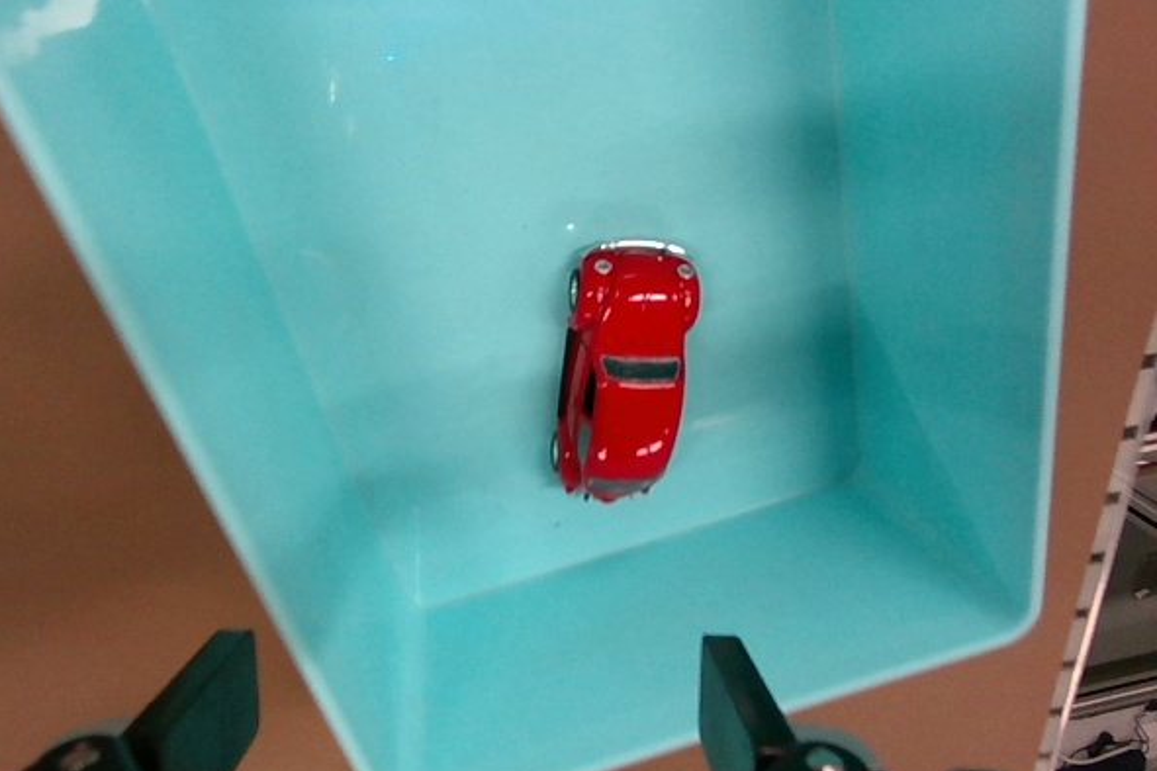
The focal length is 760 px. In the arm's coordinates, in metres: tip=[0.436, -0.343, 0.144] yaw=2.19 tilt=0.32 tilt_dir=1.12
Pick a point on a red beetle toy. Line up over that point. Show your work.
Red beetle toy: pixel (629, 366)
Spot straight below the gripper: (444, 386)
Error right in the image ~ 0.066 m
Error up in the image ~ 0.015 m
Image right, in the arm's axes = (cos(yaw), sin(yaw)) = (cos(2.19), sin(2.19)) = (-0.580, 0.814)
Image up, in the arm's axes = (-sin(yaw), cos(yaw)) = (-0.814, -0.580)
Move = error right * image right + error up * image up = 0.066 * (-0.580, 0.814) + 0.015 * (-0.814, -0.580) = (-0.050, 0.045) m
New position = tip + move = (0.436, -0.343) + (-0.050, 0.045) = (0.386, -0.298) m
Distance to move = sqrt((-0.050)**2 + 0.045**2) = 0.067 m
Lined up already (within 0.02 m)? 0.067 >= 0.02, so no
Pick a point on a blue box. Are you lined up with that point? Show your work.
Blue box: pixel (923, 296)
Spot straight below the gripper: (444, 386)
Error right in the image ~ 0.169 m
Error up in the image ~ 0.041 m
Image right, in the arm's axes = (cos(yaw), sin(yaw)) = (cos(2.19), sin(2.19)) = (-0.580, 0.814)
Image up, in the arm's axes = (-sin(yaw), cos(yaw)) = (-0.814, -0.580)
Move = error right * image right + error up * image up = 0.169 * (-0.580, 0.814) + 0.041 * (-0.814, -0.580) = (-0.131, 0.114) m
New position = tip + move = (0.436, -0.343) + (-0.131, 0.114) = (0.305, -0.229) m
Distance to move = sqrt((-0.131)**2 + 0.114**2) = 0.174 m
Lined up (within 0.02 m)? 0.174 >= 0.02, so no
